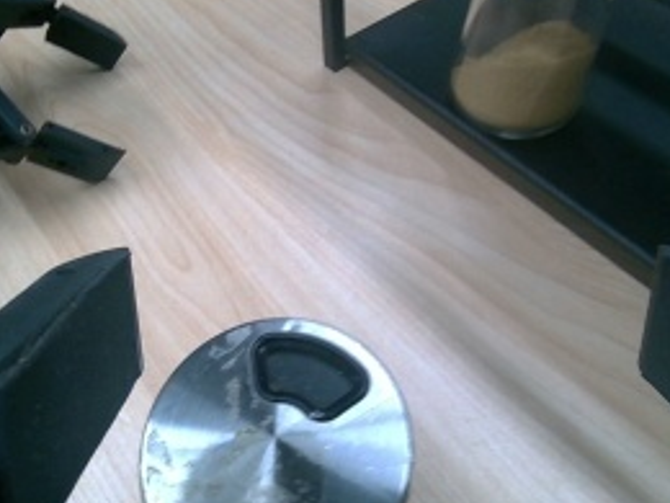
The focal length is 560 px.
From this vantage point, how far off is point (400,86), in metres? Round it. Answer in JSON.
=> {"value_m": 0.30}
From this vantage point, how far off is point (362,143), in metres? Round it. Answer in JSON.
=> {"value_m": 0.29}
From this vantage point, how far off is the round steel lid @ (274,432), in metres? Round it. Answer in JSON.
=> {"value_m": 0.11}
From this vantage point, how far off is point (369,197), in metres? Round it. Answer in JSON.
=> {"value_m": 0.27}
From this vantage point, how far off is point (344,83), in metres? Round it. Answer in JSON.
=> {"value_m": 0.32}
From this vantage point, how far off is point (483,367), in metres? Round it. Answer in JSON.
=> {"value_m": 0.22}
